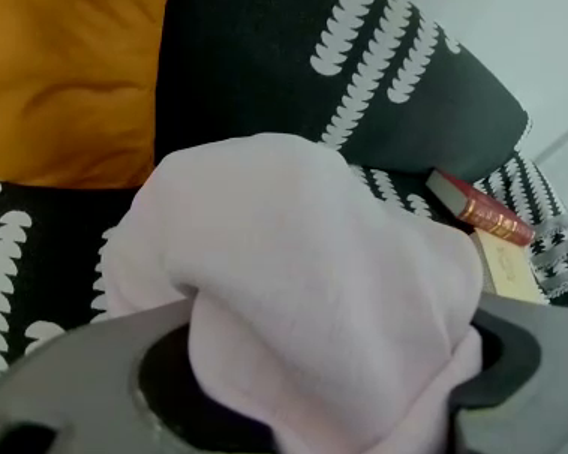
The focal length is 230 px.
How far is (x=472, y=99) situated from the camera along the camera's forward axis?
306mm

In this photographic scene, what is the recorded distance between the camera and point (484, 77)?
0.920ft

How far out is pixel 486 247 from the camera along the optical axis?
330 millimetres

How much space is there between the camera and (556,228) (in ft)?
1.117

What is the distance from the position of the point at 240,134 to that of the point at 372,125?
0.219 meters

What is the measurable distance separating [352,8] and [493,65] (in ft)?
1.299

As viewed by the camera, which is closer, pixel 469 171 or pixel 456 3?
pixel 456 3

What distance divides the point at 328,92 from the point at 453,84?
251mm

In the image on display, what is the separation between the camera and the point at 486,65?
10.97 inches

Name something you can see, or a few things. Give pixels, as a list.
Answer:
- cloth (303, 289)

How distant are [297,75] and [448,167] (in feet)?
1.452

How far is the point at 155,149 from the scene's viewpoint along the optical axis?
0.282 metres

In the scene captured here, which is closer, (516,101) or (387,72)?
(387,72)

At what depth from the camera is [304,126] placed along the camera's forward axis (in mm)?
333

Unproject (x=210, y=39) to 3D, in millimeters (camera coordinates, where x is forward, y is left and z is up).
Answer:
(218, 102, 214)

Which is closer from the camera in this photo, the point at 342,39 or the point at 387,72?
the point at 342,39

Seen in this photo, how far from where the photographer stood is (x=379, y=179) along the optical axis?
0.424 m

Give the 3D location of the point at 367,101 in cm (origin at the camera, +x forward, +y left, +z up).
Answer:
(29.8, -12.4, 19.5)
